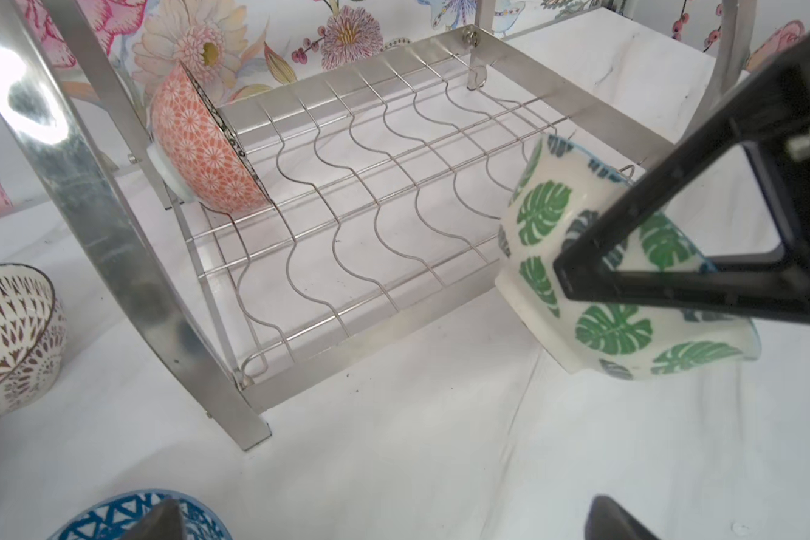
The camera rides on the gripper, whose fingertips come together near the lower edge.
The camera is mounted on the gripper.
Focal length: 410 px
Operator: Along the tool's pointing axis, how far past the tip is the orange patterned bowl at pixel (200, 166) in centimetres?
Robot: 23.4 centimetres
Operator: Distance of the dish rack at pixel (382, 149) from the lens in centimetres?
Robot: 44.9 centimetres
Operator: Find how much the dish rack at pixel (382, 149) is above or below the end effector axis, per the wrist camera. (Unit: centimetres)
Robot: Up by 1.4 centimetres
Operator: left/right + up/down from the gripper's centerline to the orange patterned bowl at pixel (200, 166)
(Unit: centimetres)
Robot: Left by 12.8 centimetres, then up by 3.0 centimetres
